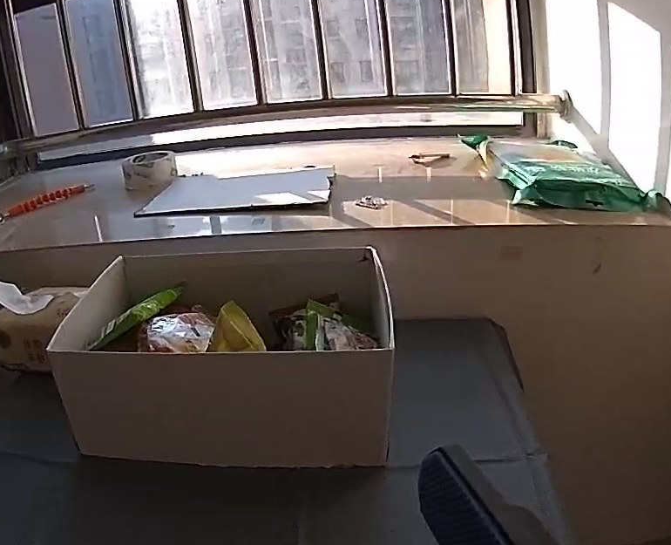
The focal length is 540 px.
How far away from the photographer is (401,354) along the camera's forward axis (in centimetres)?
60.0

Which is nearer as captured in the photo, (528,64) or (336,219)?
(336,219)

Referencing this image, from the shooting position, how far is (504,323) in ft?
2.237

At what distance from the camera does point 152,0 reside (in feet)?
3.007

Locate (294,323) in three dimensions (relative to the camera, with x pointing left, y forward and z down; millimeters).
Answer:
(42, 549, 53)

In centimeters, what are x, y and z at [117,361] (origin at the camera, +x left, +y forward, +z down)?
(16.9, 39.0, 7.0)

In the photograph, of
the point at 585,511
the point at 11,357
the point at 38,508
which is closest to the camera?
the point at 38,508

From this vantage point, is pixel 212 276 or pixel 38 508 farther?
pixel 212 276

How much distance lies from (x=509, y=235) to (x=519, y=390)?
0.637 ft

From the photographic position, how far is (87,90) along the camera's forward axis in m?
0.980

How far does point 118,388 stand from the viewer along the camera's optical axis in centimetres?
40.1

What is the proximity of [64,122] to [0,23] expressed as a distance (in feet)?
0.970

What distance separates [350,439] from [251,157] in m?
0.702

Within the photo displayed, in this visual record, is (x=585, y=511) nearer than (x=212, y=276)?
No

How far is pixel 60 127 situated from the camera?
1.024m

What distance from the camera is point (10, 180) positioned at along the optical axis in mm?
1045

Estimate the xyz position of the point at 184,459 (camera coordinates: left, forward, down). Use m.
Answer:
(0.127, 0.434, 0.164)

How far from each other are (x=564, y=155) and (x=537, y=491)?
60.2 cm

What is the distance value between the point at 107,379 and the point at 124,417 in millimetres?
40

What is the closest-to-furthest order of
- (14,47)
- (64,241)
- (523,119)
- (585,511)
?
1. (64,241)
2. (585,511)
3. (14,47)
4. (523,119)

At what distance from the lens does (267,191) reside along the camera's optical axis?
766 millimetres

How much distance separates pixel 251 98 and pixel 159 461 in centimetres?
76.2

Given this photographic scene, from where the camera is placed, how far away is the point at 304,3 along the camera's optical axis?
3.057 feet
